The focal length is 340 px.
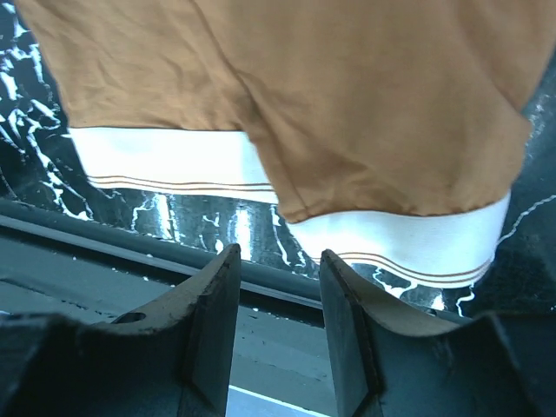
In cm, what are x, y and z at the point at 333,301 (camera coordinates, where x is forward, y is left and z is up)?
(11.5, -1.7, -3.0)

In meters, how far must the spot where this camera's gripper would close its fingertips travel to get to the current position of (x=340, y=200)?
0.037

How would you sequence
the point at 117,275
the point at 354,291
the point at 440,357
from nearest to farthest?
1. the point at 440,357
2. the point at 354,291
3. the point at 117,275

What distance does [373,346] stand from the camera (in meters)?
0.065

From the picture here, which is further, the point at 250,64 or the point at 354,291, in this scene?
the point at 250,64

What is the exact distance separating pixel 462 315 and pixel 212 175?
0.157 metres

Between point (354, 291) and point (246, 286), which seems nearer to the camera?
point (354, 291)

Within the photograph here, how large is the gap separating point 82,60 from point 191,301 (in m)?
0.131

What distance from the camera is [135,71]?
14.8 cm

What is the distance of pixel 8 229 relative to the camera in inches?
10.86

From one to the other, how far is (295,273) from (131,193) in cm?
11.0

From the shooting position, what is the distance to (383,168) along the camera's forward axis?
0.133 m

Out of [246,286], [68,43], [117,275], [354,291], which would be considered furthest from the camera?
[117,275]

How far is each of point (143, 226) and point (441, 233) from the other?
6.82 inches

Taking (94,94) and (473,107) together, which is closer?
(473,107)

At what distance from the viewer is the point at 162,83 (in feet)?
0.481

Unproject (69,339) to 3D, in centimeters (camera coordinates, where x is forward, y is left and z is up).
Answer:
(3.8, 2.4, -1.4)

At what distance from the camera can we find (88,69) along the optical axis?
0.154 metres

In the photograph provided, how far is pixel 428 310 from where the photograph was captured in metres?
0.194

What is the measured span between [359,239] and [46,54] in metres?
0.172

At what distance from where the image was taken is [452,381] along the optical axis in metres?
0.042

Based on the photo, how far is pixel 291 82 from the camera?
0.412 ft

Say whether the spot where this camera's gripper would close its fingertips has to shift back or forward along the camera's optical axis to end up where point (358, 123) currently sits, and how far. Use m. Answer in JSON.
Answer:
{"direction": "back", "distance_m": 0.022}

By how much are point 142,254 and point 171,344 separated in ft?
0.672

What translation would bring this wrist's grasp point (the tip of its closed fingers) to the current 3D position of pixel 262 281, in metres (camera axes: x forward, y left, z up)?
(0.076, 0.011, -0.027)

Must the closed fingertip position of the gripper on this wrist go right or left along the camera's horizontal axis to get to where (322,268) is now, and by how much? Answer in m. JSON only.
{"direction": "right", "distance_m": 0.019}

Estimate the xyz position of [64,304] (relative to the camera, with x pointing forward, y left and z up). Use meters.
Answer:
(0.304, 0.195, -0.083)
